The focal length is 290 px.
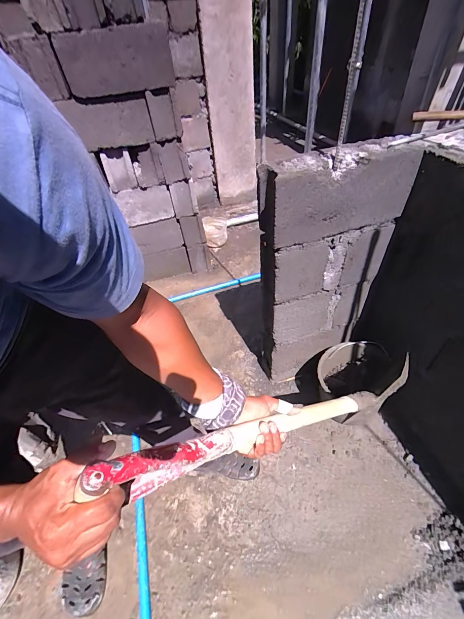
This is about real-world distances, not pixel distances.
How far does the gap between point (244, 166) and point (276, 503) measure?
2.115 metres

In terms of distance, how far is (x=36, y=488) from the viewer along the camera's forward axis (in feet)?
1.011

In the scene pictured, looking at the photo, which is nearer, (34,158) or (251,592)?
(34,158)

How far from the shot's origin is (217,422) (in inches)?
18.77

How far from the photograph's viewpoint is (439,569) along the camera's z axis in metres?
0.810

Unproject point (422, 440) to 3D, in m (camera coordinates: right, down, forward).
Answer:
(0.643, 0.445, 0.994)

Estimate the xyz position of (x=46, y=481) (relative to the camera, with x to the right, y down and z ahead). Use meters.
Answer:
(-0.195, 0.180, 0.308)

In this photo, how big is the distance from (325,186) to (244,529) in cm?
101.5

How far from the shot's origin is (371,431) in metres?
1.094

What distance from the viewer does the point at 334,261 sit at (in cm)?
89.2

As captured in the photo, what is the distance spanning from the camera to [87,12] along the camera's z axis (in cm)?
100.4

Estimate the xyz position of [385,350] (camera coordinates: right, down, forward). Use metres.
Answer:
(0.552, 0.149, 1.059)

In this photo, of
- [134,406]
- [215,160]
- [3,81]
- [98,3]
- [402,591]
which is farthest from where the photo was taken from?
[215,160]

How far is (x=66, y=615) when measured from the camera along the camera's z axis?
81.2cm

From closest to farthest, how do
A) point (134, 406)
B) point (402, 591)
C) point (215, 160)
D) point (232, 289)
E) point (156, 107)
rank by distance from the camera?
1. point (134, 406)
2. point (402, 591)
3. point (156, 107)
4. point (232, 289)
5. point (215, 160)

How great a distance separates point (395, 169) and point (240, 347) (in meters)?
0.940

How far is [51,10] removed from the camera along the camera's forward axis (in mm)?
1000

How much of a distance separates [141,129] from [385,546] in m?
1.741

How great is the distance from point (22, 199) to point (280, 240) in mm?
675

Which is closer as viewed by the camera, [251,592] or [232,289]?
[251,592]

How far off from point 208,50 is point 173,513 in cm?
231.6

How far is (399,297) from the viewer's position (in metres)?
0.985

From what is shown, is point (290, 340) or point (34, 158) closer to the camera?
point (34, 158)
